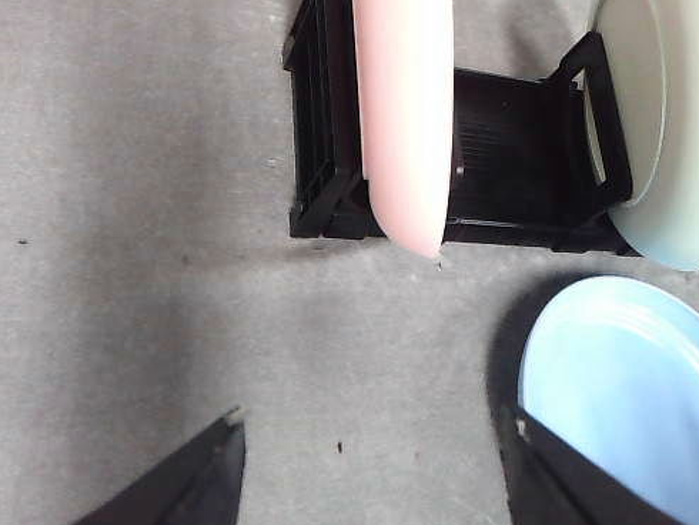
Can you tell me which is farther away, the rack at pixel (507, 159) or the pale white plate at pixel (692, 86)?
the rack
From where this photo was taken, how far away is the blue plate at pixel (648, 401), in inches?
about 15.7 inches
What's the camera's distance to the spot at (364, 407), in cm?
about 33.9 centimetres
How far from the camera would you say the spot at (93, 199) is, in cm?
about 32.9 centimetres
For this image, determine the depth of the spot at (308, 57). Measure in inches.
about 13.7 inches
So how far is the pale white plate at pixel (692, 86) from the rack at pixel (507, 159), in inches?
about 6.1 inches
